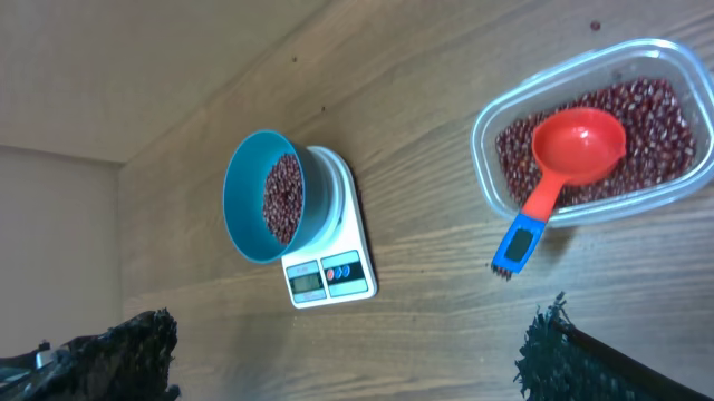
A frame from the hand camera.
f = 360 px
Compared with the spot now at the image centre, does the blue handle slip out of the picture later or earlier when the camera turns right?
Later
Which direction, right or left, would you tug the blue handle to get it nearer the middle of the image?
Left
